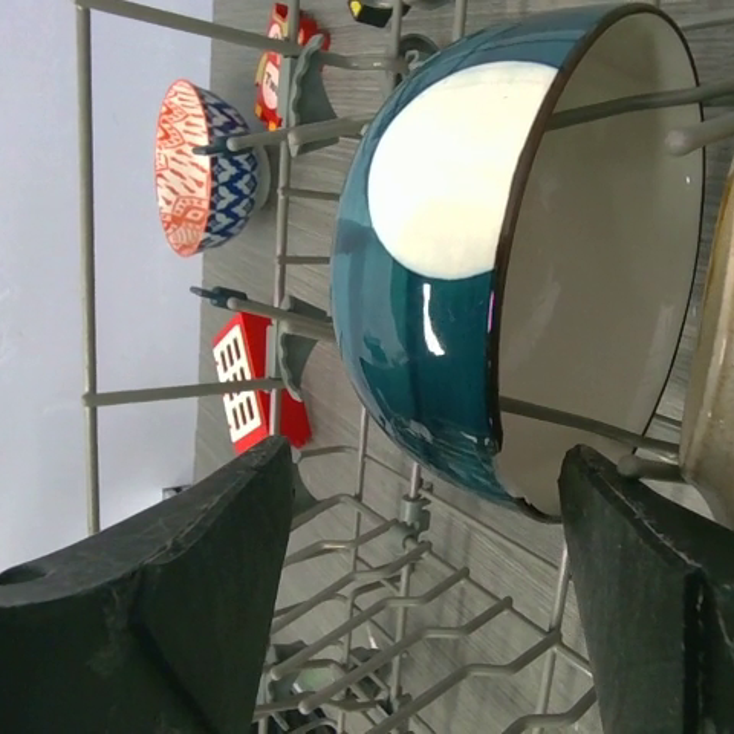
1. What's the lateral misalignment of the red block at pixel 242,340 relative to the jaws?
A. 5 in to the left
B. 5 in to the right
A
2. Tell me how far into the scene the red block at pixel 242,340 sits, measured from the camera.
A. 35 in
B. 18 in
B
